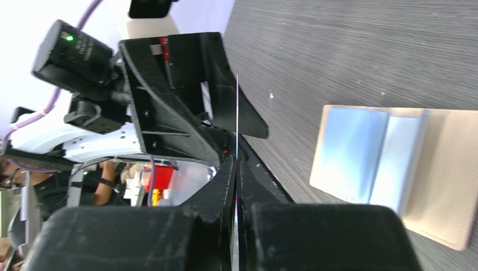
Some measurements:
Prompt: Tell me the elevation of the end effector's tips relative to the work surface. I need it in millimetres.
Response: 167

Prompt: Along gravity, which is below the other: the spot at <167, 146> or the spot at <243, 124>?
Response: spot at <243, 124>

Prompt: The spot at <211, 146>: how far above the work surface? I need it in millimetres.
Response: 166

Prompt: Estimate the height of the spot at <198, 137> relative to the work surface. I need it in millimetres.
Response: 175

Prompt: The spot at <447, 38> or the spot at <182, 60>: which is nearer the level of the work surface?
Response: spot at <447, 38>

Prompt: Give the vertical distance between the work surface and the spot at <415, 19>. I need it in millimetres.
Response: 0

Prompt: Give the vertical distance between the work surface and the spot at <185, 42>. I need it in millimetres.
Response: 185

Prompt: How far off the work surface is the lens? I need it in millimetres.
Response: 240

